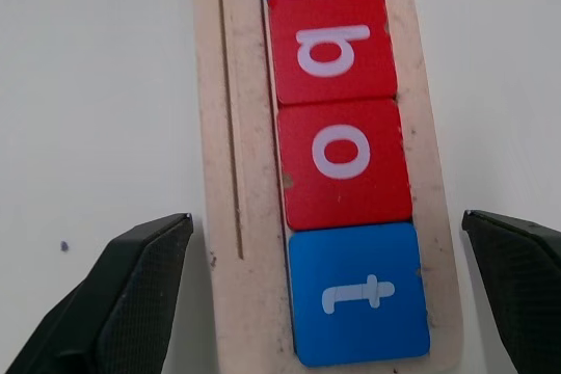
The span of the blue block at <340, 327> from edge to edge is 1.2 inches.
The blue block at <340, 327> and the wooden tray at <245, 229> are 1.2 inches apart.
